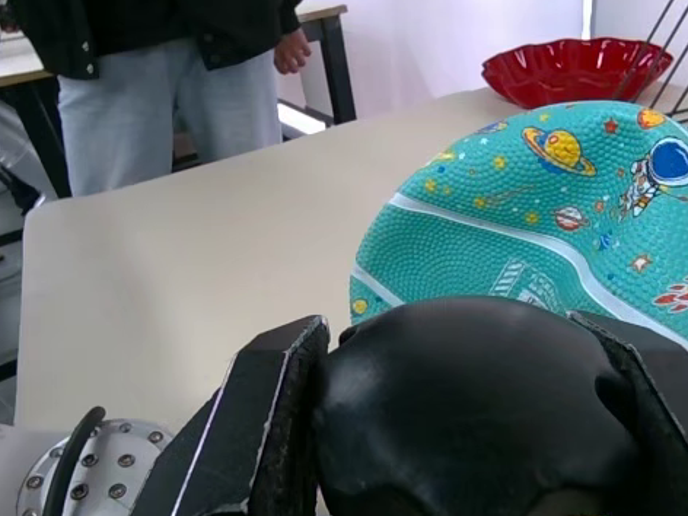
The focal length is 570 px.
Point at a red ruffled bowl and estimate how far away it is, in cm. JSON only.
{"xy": [567, 69], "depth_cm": 81.1}
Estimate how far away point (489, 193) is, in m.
0.207
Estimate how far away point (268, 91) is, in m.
1.040
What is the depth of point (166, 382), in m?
0.361
